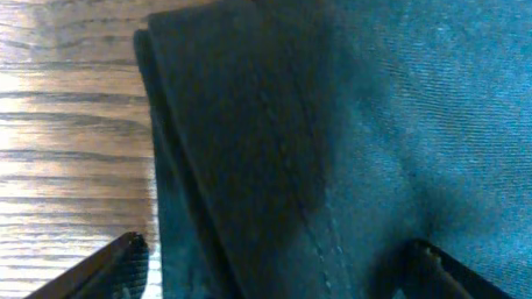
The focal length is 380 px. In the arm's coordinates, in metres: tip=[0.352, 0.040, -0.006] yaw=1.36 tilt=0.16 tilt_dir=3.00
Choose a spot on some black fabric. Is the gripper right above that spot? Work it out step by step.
Black fabric: pixel (390, 109)
Where the gripper would land: (275, 254)
Offset right in the picture ~ 0.024 m
Offset up in the picture ~ 0.039 m
Picture right, in the arm's axes = (cos(yaw), sin(yaw)) = (cos(1.36), sin(1.36)) = (0.209, 0.978)
Picture up, in the arm's axes = (-sin(yaw), cos(yaw)) = (-0.978, 0.209)
Move = offset right * picture right + offset up * picture up = 0.024 * (0.209, 0.978) + 0.039 * (-0.978, 0.209) = (-0.033, 0.032) m
Target = tip + move = (0.352, 0.040) + (-0.033, 0.032) = (0.319, 0.072) m
Length of the move = sqrt((-0.033)**2 + 0.032**2) = 0.046 m
Lined up (within 0.02 m)? 0.046 >= 0.02, so no
